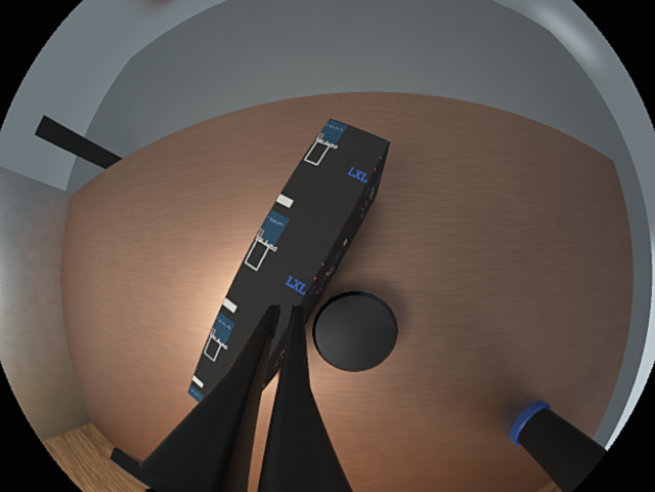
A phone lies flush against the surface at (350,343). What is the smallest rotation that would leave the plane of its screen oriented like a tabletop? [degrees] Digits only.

0

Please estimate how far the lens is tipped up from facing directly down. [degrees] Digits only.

10

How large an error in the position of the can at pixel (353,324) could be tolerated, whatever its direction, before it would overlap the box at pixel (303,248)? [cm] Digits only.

0.7

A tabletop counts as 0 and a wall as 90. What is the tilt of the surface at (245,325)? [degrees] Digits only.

0

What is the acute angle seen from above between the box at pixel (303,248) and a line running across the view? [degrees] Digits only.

61

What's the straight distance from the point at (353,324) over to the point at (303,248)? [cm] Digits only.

10.5

